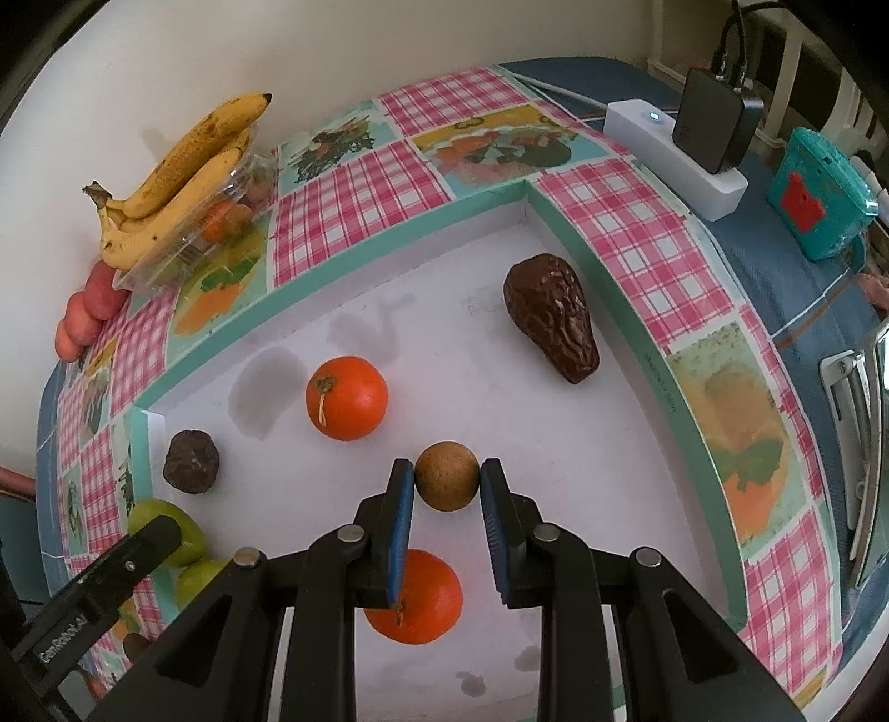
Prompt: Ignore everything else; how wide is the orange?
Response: Looks like 0.035 m.

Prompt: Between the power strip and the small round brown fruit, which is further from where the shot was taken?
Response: the power strip

